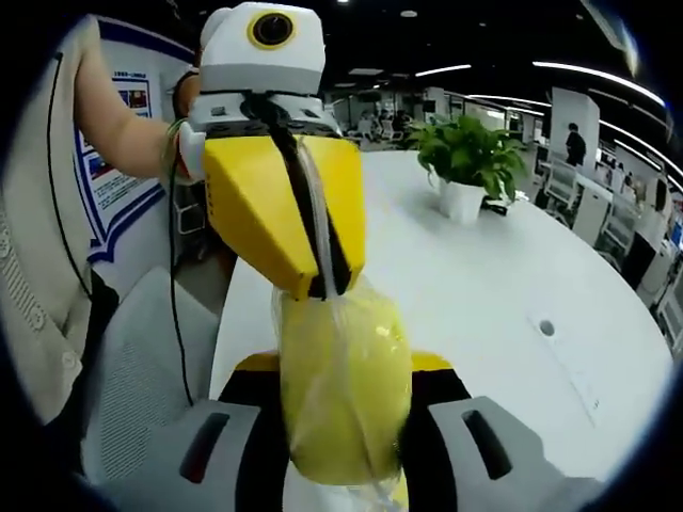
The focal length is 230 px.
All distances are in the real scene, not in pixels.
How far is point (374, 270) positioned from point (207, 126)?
440 millimetres

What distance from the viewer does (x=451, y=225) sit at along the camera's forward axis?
62.0 centimetres

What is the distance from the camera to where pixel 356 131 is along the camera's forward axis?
17.068 ft

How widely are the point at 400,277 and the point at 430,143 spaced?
40.3cm

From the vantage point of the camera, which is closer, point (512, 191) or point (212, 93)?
point (212, 93)

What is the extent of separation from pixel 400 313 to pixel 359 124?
5.860 m

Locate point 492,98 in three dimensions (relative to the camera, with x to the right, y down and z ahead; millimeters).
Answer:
(3704, -3825, 3677)

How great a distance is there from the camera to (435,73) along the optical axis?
399.4 centimetres

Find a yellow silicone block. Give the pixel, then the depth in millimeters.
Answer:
[344, 416], 52 millimeters

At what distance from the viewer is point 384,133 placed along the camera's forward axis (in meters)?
5.070

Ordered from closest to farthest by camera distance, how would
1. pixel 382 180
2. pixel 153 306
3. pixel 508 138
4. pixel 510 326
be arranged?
pixel 153 306 → pixel 510 326 → pixel 508 138 → pixel 382 180

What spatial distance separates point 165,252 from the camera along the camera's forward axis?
1.557 meters

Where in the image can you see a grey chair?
[139,364]

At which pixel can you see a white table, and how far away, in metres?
(502, 287), 0.394 metres

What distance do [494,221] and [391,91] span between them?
5846mm

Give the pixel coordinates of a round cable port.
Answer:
[546, 328]

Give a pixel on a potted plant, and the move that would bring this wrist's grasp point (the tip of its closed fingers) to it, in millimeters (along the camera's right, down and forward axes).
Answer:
(470,160), offset (315, -292, 352)

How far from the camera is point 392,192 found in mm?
873

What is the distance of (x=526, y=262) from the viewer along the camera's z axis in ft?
1.461

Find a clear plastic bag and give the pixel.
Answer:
(320, 309)

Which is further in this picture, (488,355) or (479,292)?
(479,292)

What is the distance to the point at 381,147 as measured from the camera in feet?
16.768

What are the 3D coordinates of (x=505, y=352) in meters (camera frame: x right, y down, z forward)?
(0.267, 0.165, 0.273)
